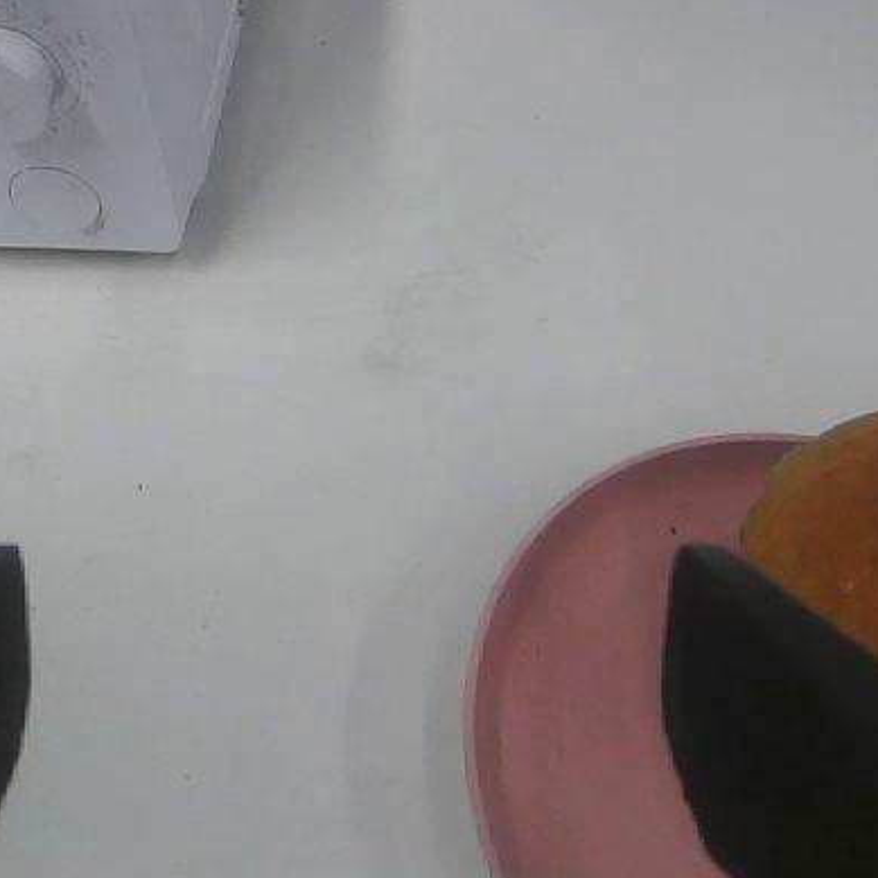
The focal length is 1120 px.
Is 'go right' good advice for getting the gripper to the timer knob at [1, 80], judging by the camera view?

no

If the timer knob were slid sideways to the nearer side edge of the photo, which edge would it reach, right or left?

left

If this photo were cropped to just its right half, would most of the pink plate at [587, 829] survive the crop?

yes

